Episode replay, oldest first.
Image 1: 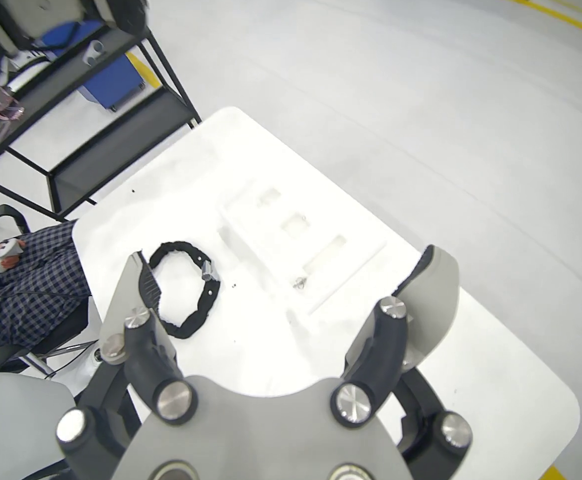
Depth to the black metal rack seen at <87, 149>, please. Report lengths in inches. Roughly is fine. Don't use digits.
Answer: Forty inches.
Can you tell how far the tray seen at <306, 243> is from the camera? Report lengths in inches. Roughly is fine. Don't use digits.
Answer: Eighteen inches.
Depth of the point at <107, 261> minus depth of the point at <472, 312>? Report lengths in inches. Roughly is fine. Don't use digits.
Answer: Six inches.
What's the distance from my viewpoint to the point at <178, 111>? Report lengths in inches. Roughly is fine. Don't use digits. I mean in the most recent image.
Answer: Thirty-nine inches.
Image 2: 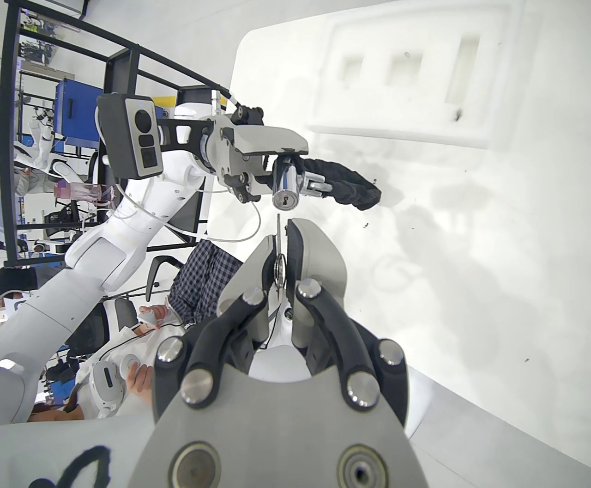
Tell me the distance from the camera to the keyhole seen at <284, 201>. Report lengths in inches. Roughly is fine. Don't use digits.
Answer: Six inches.
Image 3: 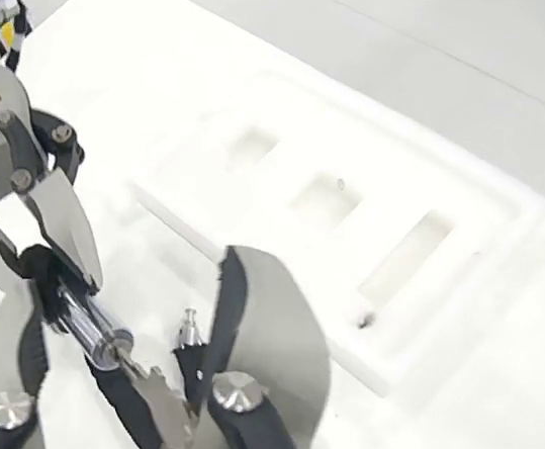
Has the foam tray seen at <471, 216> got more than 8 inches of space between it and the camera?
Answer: Yes.
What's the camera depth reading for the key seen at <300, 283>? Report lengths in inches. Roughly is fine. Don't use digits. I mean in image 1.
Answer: Seventeen inches.
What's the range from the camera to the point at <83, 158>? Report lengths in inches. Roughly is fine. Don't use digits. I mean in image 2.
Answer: One hundred fourteen inches.
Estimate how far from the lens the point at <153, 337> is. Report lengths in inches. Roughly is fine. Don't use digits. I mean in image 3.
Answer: Seventeen inches.
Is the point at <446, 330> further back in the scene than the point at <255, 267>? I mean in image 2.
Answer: Yes.
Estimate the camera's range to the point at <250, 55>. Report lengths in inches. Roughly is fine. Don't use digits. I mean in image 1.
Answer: Sixty-five inches.
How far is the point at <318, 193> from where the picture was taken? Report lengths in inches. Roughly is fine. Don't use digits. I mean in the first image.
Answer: Nineteen inches.
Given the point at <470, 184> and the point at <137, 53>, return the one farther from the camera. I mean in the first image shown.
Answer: The point at <137, 53>.
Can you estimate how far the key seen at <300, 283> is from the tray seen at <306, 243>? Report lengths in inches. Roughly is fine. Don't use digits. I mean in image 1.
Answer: Three inches.
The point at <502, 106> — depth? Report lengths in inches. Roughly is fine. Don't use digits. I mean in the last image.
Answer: Forty-eight inches.
